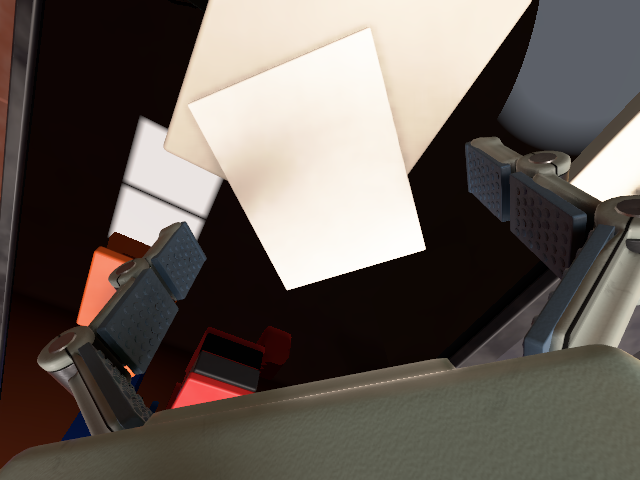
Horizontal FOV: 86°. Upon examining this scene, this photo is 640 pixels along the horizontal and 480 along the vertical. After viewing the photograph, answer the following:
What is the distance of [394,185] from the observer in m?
0.181

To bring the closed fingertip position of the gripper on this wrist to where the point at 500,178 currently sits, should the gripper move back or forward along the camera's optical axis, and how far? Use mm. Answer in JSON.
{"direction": "back", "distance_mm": 43}

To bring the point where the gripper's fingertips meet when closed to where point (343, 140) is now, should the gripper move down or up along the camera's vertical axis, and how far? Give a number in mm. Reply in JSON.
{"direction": "up", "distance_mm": 32}

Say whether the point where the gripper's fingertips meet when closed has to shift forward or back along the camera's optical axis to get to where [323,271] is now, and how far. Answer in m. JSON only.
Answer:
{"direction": "forward", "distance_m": 0.041}

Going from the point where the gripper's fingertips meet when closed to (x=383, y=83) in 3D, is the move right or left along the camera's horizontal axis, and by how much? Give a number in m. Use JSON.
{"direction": "right", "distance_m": 0.027}

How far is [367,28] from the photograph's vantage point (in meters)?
0.145

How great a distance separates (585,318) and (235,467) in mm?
71

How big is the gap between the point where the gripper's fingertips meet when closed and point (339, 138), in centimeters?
3.4

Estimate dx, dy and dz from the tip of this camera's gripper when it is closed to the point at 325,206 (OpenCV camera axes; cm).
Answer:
(0.1, -0.1, 1.8)

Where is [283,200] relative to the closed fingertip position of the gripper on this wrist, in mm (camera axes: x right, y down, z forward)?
(-22, -4, 16)

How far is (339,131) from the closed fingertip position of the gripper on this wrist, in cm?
3.7

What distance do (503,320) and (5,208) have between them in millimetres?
518

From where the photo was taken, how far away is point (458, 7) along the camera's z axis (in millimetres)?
144

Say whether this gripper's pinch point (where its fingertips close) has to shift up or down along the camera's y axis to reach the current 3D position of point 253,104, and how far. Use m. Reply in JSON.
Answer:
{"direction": "up", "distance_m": 0.047}

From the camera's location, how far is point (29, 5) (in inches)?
9.39

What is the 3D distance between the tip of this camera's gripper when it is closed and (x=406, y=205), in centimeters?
4.9

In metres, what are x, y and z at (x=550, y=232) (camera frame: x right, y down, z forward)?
(0.069, -0.002, 0.103)

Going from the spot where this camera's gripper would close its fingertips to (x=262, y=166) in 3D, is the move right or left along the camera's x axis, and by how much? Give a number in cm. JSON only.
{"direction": "left", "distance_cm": 3.1}

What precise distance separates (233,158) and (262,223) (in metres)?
0.039

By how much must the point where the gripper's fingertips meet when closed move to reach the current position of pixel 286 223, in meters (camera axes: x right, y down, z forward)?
(-0.021, 0.008, 0.024)
